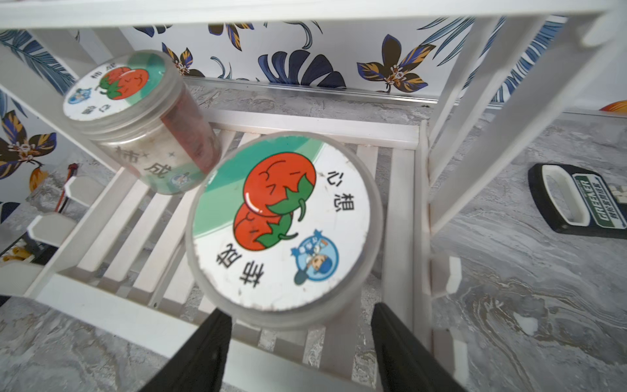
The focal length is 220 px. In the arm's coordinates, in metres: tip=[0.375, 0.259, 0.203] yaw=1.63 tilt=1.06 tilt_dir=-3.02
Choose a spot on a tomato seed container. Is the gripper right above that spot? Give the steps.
Tomato seed container: pixel (131, 106)
Going straight down, the gripper lands at: (304, 316)
Offset right in the image ≈ -0.114 m
Offset up in the image ≈ 0.113 m
Image right, in the arm's axes = (cos(yaw), sin(yaw)) = (cos(1.63), sin(1.63)) = (-0.059, 0.998)
Image up, in the arm's axes = (-sin(yaw), cos(yaw)) = (-0.998, -0.059)
Move = offset right · image right + offset up · image up = -0.114 · (-0.059, 0.998) + 0.113 · (-0.998, -0.059) = (-0.106, -0.120) m
Target = tip + move = (0.375, 0.259) + (-0.106, -0.120) = (0.269, 0.139) m
Distance to move = √((-0.106)² + (-0.120)²) = 0.160 m
Lined up (within 0.02 m)? 0.160 ≥ 0.02, so no
